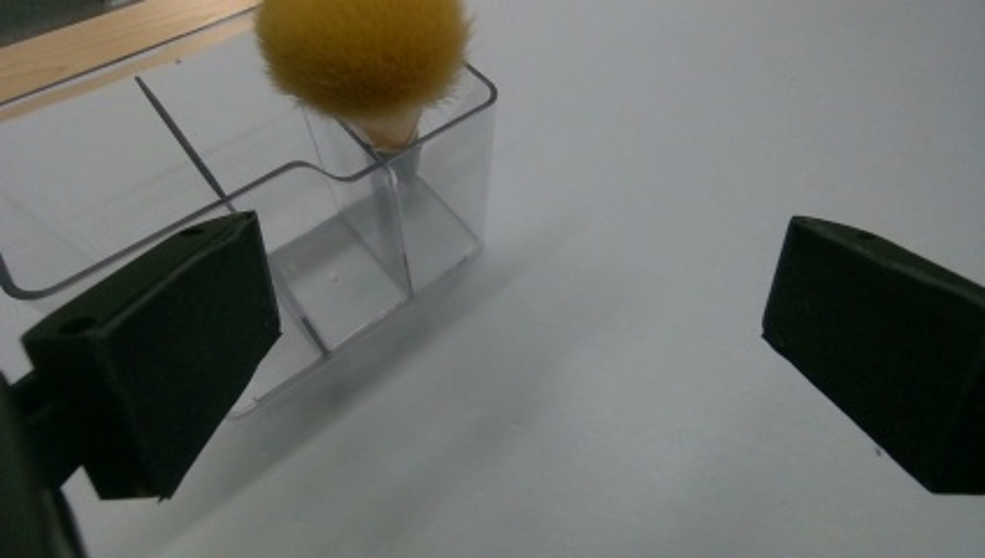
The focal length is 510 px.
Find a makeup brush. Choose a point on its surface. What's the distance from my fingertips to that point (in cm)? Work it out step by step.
Where the fingertips would meet: at (514, 257), depth ≈ 10.8 cm
Makeup brush: at (363, 56), depth ≈ 7.1 cm
Forward = object depth - fingertip depth = 7.1 - 10.8 = -3.7 cm
Right of the fingertips ≈ -2.3 cm
Down from the fingertips ≈ -2.7 cm
Distance = √(forward² + right² + down²) = √((-3.7)² + (-2.3)² + (-2.7)²) = 5.1 cm
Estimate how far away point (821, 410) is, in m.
0.20
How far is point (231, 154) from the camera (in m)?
0.25
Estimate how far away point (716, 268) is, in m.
0.23
